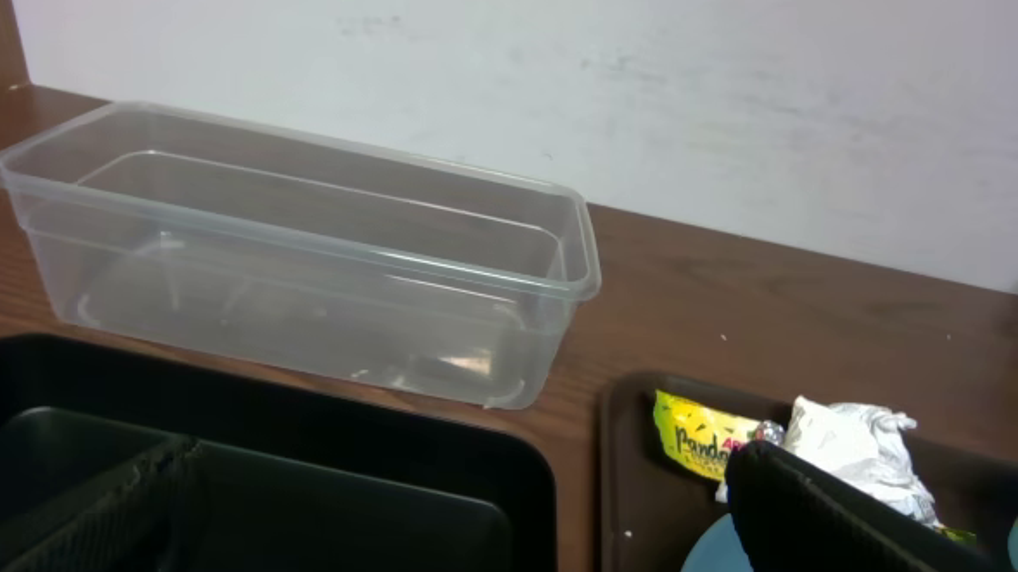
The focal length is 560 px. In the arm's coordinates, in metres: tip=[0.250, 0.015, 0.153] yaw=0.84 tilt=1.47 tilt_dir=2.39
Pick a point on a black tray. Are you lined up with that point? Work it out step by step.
Black tray: at (367, 493)
Going straight down, the gripper lands: below the image
Offset right in the image ≈ -0.019 m
Offset up in the image ≈ 0.108 m
Image right, in the arm's axes = (cos(yaw), sin(yaw)) = (cos(0.84), sin(0.84)) = (0.667, 0.745)
Image up, in the arm's axes = (-sin(yaw), cos(yaw)) = (-0.745, 0.667)
Move = offset right · image right + offset up · image up = -0.019 · (0.667, 0.745) + 0.108 · (-0.745, 0.667) = (-0.093, 0.058) m
Target = tip + move = (0.250, 0.015) + (-0.093, 0.058) = (0.157, 0.073) m
Distance to move = √((-0.093)² + 0.058²) = 0.110 m
Lined up (within 0.02 m)? 0.110 ≥ 0.02, so no
